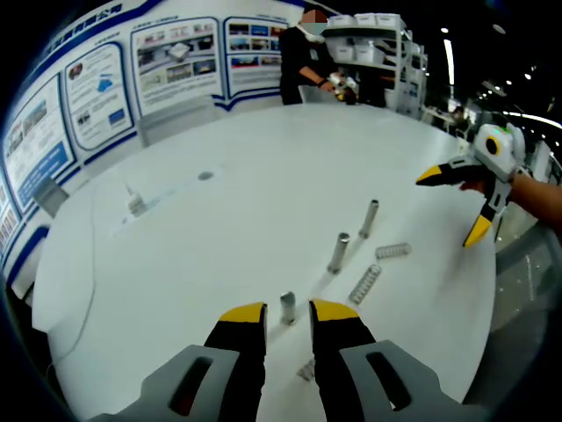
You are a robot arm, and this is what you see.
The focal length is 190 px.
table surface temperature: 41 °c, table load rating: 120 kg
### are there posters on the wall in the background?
yes, there are several blue and white posters along the wall.

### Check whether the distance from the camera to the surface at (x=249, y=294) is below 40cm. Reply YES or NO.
YES

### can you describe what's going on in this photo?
a gripper with yellow-tipped black fingers is reaching over a big white table with small metal cylinders and springs on it. another similar gripper is on the right, held by someone's arm. in the background there are poster boards on the wall, a person in dark clothes and a shelf with white bins.

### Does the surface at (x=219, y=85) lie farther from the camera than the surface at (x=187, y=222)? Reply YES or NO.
YES

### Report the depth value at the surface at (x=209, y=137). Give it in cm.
Somewhere near 61.4cm.

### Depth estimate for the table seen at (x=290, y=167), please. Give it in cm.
Roughly 39.5cm from the viewpoint.

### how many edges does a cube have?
12 edges

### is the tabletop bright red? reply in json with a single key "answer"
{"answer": "no"}

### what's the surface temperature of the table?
41 °c

